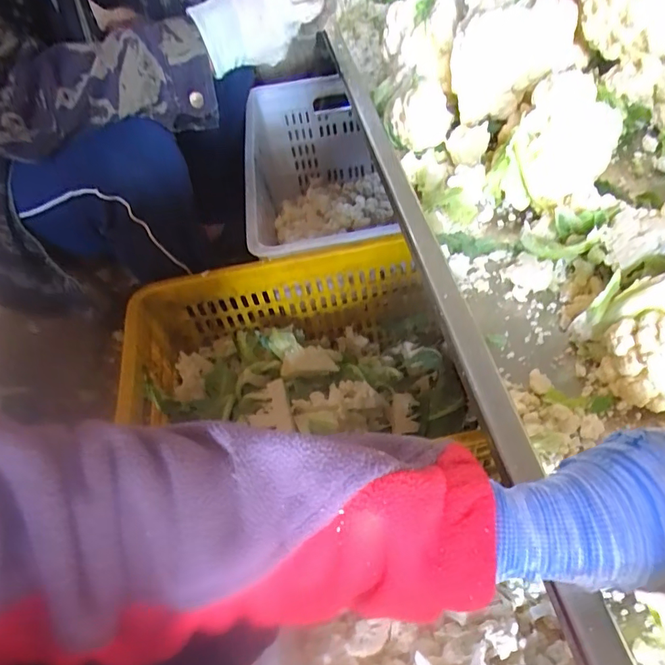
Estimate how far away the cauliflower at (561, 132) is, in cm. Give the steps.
Opposite edges: (589, 73), (522, 210)
Physical size: about 14.4 cm
Size in pixels = sqrt((589 - 522)^2 + (210 - 73)^2) = 153 px
Focal length: about 480 px
Distance from the camera = focal length * physical size / size in pixels = 480 * 14.4 / 153 = 45.2 cm
